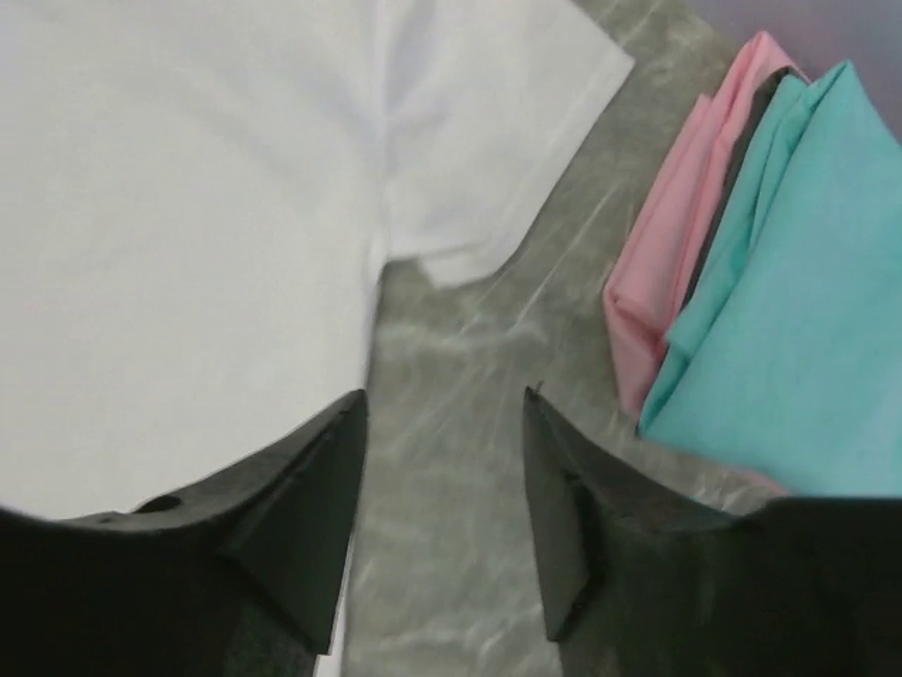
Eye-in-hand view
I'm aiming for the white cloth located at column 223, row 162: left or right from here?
I'm going with left.

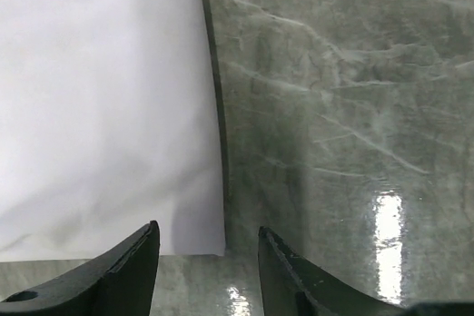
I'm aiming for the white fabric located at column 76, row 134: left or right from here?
I'm going with left.

